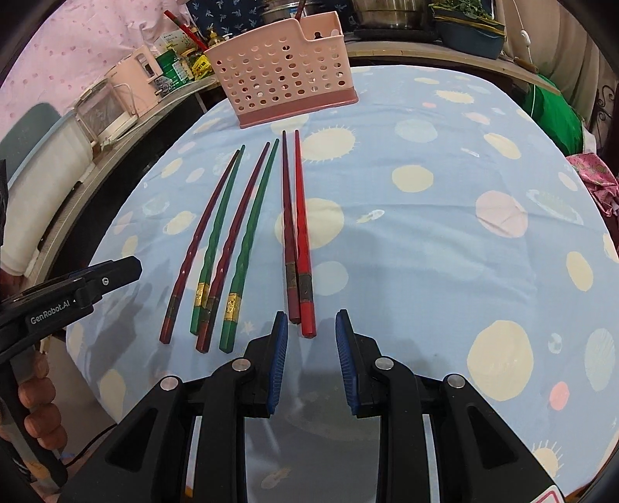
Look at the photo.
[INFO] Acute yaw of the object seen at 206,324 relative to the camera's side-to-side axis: 73 deg
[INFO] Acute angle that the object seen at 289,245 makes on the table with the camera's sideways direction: 87 deg
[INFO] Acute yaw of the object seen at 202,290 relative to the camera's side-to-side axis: 76 deg
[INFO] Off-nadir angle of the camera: 37 deg
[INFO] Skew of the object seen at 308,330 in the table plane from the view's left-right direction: 88 deg
